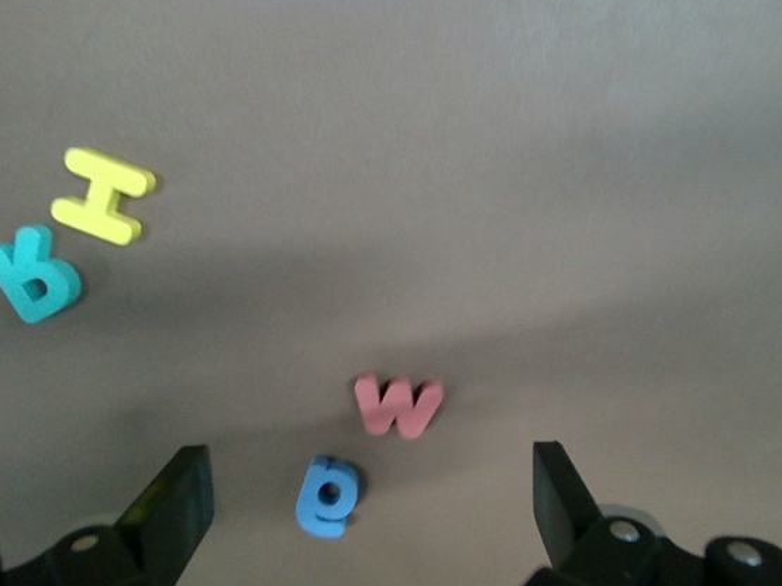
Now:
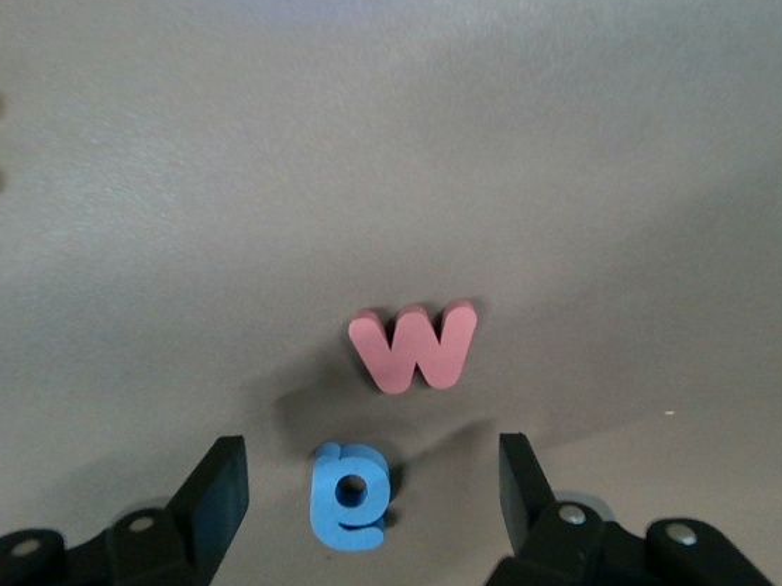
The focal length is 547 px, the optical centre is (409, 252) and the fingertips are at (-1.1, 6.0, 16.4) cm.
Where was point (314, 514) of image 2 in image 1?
[300, 504]
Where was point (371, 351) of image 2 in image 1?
[366, 401]
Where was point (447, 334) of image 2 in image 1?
[421, 401]
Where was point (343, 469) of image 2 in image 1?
[327, 477]
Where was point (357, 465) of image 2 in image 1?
[338, 477]
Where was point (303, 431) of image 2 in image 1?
[305, 445]
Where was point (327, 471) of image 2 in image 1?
[316, 475]
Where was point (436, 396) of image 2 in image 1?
[403, 443]
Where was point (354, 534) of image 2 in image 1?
[324, 524]
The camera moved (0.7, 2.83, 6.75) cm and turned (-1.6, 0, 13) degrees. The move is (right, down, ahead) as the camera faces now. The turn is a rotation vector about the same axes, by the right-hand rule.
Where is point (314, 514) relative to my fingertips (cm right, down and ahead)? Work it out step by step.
Same point in image 1: (300, 504)
Lens distortion: small
Without the rotation = (300, 504) rotated by (1.6, 0, -13) degrees = (358, 504)
Parallax in x = 358 - 314 = 44 px
Pixels from centre = 358 - 409 = -51 px
Depth = (focal length × move right - pixels from centre × move ahead) / parallax = (547 × 0.7 - (-51) × 6.75) / 44 = (382.9 - (-344.25)) / 44 = 727.15 / 44 = 16.5 cm
Right of the camera = (x - centre x) × depth / focal length = (314 - 409) × 16.5 / 547 = -2.9 cm
Down from the camera = (y - centre y) × depth / focal length = (514 - 252) × 16.5 / 547 = 7.9 cm
From the fingertips = (right, down, depth) - fingertips = (-2.9, 7.9, 16.5) - (-1.1, 6.0, 16.4) = (-1.8, 1.9, 0.1) cm
Is that point where the fingertips would close? no
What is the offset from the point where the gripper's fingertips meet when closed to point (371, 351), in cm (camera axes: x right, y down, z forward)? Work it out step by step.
Same point in image 1: (366, 401)
Lens distortion: small
Without the rotation = (366, 401) rotated by (1.6, 0, -13) degrees = (399, 391)
Parallax in y = 391 - 351 = 40 px
Pixels from centre = 391 - 252 = 139 px
Depth = (focal length × move down - pixels from centre × move ahead) / parallax = (547 × 2.83 - 139 × 6.75) / 40 = (1548.01 - 938.25) / 40 = 609.76 / 40 = 15.2 cm
Right of the camera = (x - centre x) × depth / focal length = (371 - 409) × 15.2 / 547 = -1.1 cm
Down from the camera = (y - centre y) × depth / focal length = (351 - 252) × 15.2 / 547 = 2.8 cm
From the fingertips = (right, down, depth) - fingertips = (-1.1, 2.8, 15.2) - (-1.1, 6.0, 16.4) = (0.0, -3.2, -1.2) cm
Is that point where the fingertips would close? no
